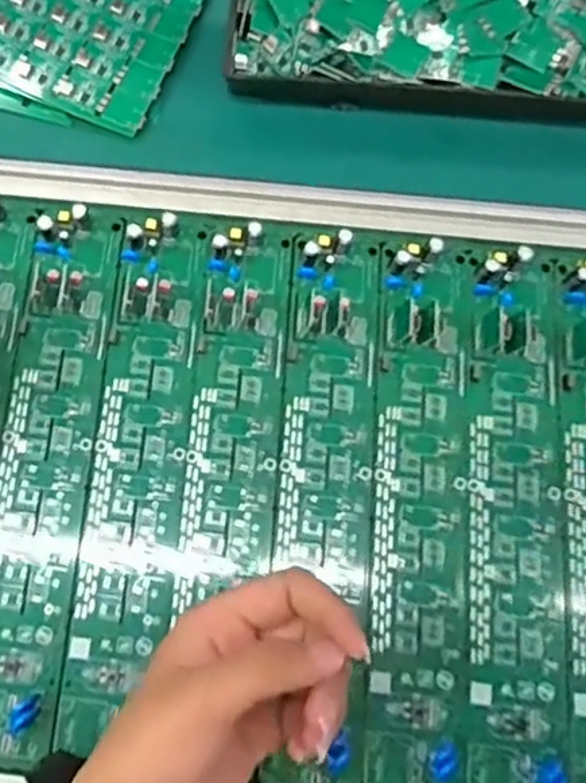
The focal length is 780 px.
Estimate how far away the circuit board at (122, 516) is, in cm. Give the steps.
Endpoints: (171, 213), (101, 736)
True size: about 26.9 cm
Size in pixels = sqrt((171 - 101)^2 + (736 - 213)^2) = 528 px
Depth = focal length * true size / size in pixels = 780 * 26.9 / 528 = 39.7 cm
